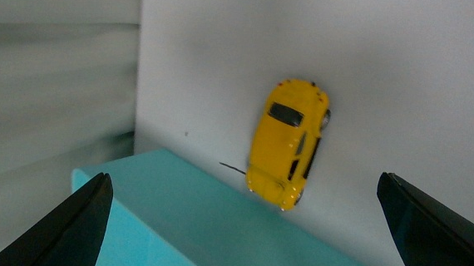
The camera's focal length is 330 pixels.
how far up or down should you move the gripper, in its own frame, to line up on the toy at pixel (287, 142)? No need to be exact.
You'd move 3 in down.

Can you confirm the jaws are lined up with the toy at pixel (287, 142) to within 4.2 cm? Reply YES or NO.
NO.

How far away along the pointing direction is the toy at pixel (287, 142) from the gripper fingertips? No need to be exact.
Estimated 5 in.

